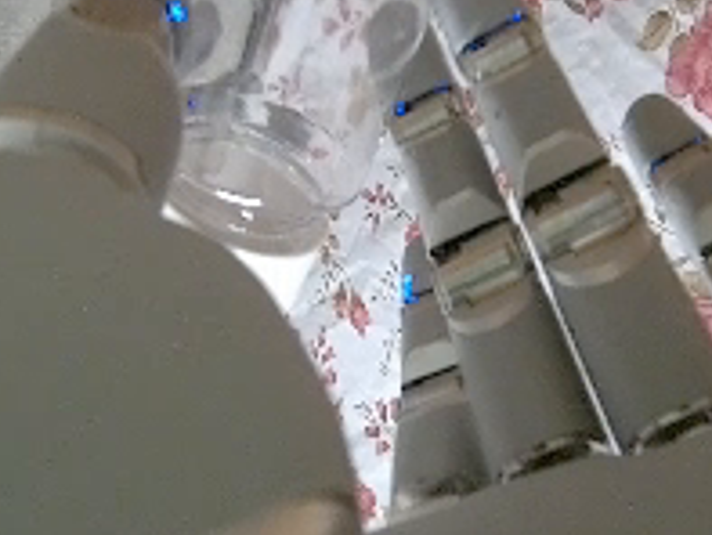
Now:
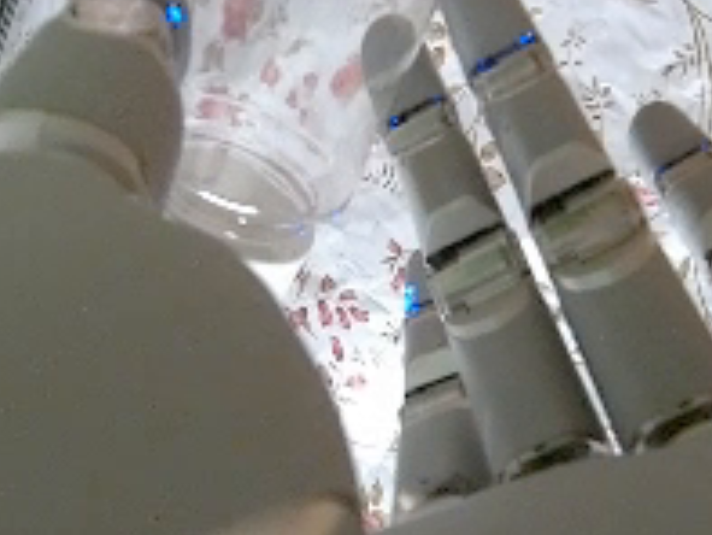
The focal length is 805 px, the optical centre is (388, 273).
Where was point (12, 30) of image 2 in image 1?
hidden
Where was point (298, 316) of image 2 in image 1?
hidden
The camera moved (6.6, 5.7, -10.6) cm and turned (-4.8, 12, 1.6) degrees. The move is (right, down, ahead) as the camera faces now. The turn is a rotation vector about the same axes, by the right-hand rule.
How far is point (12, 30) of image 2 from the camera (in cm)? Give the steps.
In image 1: hidden, so can't triangulate
Estimated depth ≈ 100.1 cm
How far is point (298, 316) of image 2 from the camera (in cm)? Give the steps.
In image 1: hidden, so can't triangulate
Estimated depth ≈ 82.4 cm
